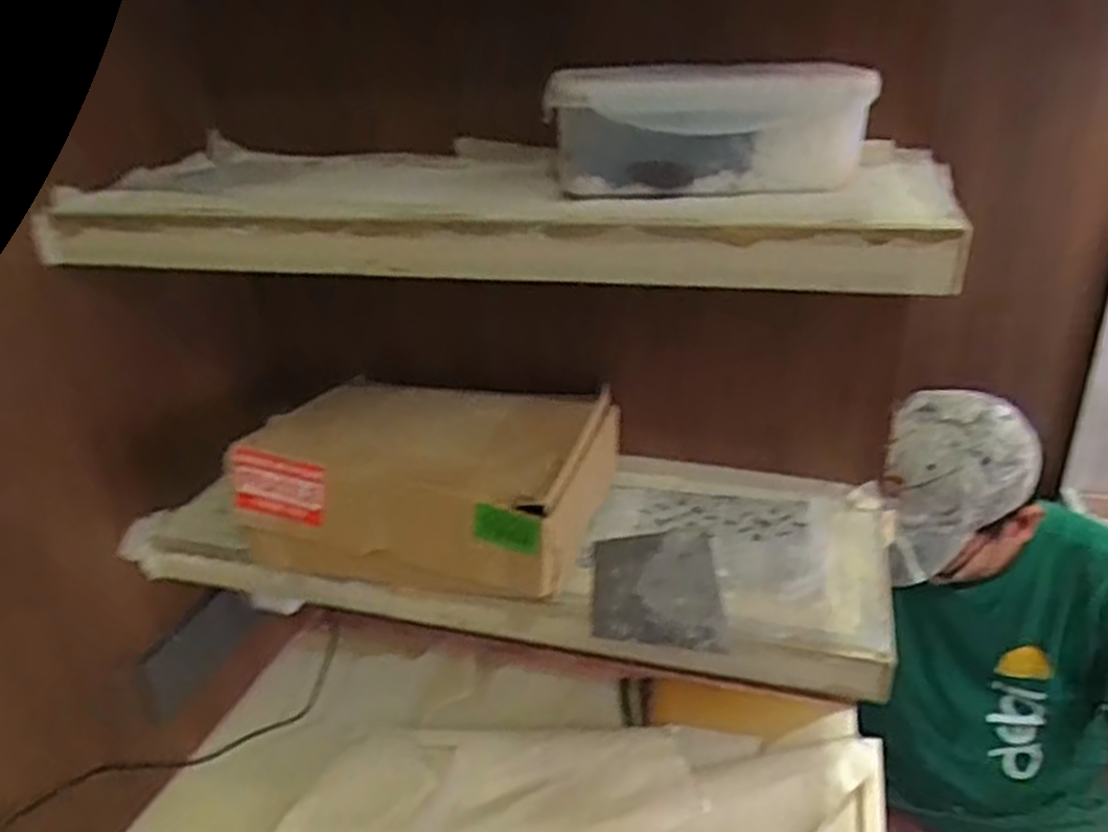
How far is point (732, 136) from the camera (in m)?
0.483
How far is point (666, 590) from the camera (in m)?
0.619
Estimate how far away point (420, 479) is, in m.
0.632
